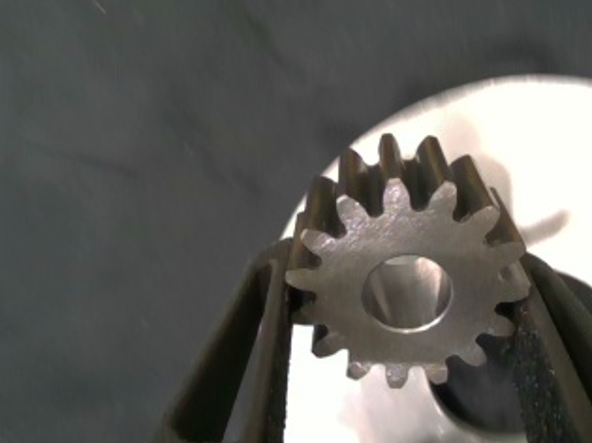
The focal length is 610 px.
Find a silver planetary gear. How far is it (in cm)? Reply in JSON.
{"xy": [406, 246], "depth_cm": 10.1}
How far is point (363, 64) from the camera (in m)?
0.156
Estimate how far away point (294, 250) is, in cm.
10.5
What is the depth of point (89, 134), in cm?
16.6
